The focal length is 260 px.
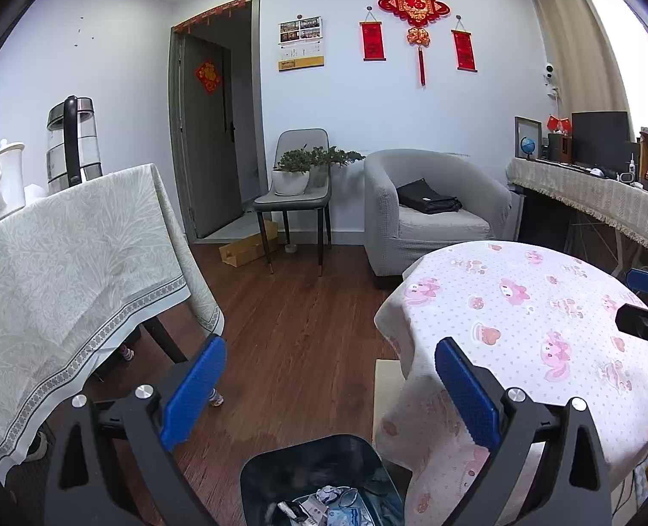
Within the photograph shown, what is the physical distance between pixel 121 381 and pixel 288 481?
0.798 meters

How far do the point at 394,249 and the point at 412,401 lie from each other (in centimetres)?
95.6

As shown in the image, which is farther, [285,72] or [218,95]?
[218,95]

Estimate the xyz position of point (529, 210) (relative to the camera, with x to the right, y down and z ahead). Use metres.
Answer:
(1.269, -0.325, 1.241)

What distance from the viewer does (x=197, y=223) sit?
2.203 metres

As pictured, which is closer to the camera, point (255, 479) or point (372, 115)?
point (255, 479)

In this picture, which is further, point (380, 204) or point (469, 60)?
point (469, 60)

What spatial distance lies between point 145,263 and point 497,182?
4.624ft

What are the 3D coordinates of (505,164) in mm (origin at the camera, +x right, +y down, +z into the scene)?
(1252, -685, 1404)

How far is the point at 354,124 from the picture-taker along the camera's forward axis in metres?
1.518

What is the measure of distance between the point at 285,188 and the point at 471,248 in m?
1.170

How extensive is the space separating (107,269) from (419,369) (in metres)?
0.478

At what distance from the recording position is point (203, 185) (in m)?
2.218

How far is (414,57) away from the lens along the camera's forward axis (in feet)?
4.030

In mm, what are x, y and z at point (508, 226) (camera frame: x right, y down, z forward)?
(1241, -249, 1441)

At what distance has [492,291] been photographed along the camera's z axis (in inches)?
12.01

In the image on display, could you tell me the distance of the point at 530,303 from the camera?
0.268m

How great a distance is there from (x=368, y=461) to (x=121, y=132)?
2.123 meters

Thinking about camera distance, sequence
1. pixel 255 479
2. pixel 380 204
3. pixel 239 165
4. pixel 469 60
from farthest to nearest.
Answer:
pixel 239 165 > pixel 469 60 > pixel 380 204 > pixel 255 479

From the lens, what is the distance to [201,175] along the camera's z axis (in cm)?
215.2

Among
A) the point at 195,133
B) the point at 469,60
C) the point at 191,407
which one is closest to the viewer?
the point at 191,407

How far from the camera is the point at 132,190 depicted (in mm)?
368

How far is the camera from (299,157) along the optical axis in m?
1.283
